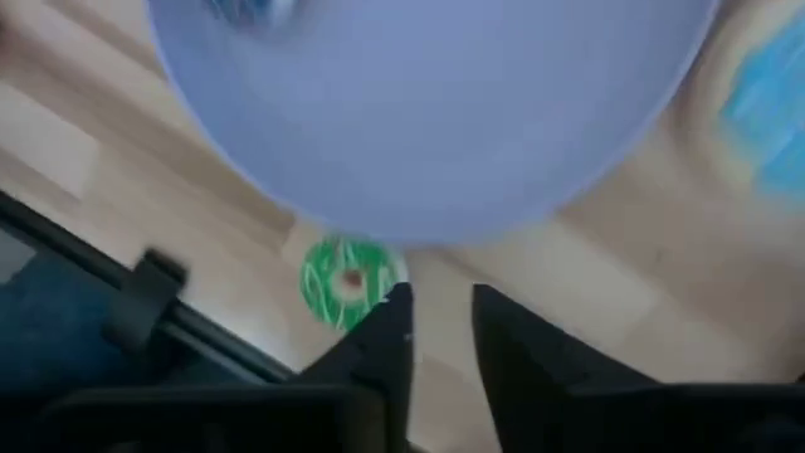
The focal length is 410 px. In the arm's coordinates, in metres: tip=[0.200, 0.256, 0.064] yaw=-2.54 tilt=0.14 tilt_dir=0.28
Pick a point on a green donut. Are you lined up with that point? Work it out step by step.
Green donut: pixel (349, 279)
Spot straight below the gripper: (449, 236)
Gap right in the image ≈ -0.043 m
Gap up in the image ≈ -0.025 m
Image right, in the arm's axes = (cos(yaw), sin(yaw)) = (cos(-2.54), sin(-2.54)) = (-0.824, -0.566)
Image up, in the arm's axes = (-sin(yaw), cos(yaw)) = (0.566, -0.824)
Move = gap right × image right + gap up × image up = -0.043 × (-0.824, -0.566) + (-0.025) × (0.566, -0.824) = (0.021, 0.045) m
New position = tip + move = (0.200, 0.256) + (0.021, 0.045) = (0.221, 0.301) m
Length of the move = √(0.021² + 0.045²) = 0.050 m
Lined up (within 0.02 m)? 0.050 ≥ 0.02, so no
